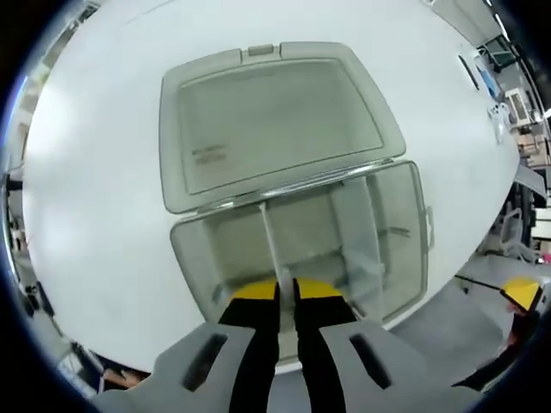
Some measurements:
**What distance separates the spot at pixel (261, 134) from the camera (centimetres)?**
11.2 centimetres

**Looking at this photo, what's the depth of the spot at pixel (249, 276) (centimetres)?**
13.4 centimetres

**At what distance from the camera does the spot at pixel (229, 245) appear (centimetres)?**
13.2 centimetres

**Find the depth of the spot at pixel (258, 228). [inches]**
5.3 inches

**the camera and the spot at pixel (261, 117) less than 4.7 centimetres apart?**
Nope

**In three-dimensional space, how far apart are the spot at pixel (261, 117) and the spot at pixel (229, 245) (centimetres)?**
9.5 centimetres

